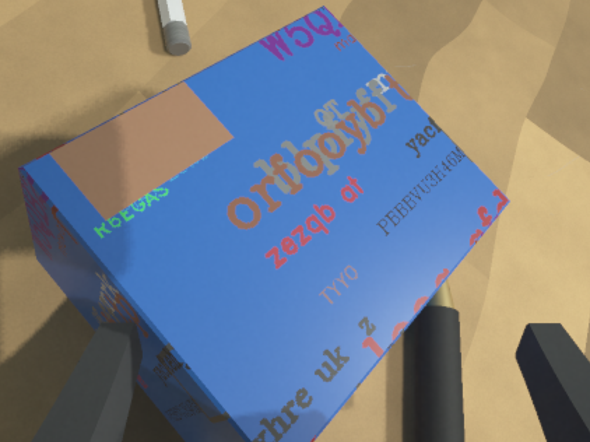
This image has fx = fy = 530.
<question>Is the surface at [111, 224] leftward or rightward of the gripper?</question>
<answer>Left</answer>
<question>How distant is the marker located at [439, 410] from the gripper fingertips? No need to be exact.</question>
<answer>3 inches</answer>
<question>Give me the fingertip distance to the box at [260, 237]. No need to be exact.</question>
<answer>1 inch</answer>
